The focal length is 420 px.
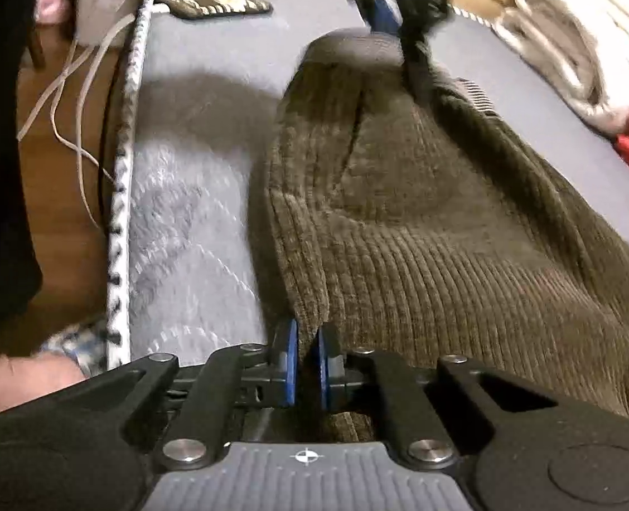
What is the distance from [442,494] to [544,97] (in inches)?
36.73

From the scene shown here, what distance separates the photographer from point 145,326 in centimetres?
16.4

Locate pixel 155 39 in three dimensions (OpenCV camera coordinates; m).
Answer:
(-0.149, -0.201, 0.332)

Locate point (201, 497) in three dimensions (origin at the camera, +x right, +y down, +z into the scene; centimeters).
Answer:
(-1.5, 3.3, 4.9)

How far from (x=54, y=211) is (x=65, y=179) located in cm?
9.9

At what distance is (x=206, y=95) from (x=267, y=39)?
0.178m

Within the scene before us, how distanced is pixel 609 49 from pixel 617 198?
1.486 feet

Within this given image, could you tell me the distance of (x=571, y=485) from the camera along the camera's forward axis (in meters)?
0.045

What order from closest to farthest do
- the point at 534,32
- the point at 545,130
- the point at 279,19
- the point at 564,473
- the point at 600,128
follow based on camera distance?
the point at 564,473
the point at 279,19
the point at 545,130
the point at 600,128
the point at 534,32

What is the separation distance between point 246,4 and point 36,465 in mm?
543

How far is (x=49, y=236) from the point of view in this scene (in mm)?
709

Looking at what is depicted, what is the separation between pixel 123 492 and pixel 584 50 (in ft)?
3.645

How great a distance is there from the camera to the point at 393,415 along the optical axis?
0.230 ft

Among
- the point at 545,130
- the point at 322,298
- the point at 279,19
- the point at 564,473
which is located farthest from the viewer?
the point at 545,130

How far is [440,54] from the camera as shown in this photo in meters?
0.636

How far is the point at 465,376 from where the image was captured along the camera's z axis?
84 millimetres

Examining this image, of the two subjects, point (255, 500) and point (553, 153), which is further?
point (553, 153)

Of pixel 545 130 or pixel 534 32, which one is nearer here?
pixel 545 130

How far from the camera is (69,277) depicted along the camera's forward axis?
0.675 m

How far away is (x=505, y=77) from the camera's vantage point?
2.389 ft

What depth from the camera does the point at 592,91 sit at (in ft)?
2.472

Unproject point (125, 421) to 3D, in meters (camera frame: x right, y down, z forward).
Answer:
(-0.033, 0.030, 0.064)

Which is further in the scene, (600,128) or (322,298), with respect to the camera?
(600,128)
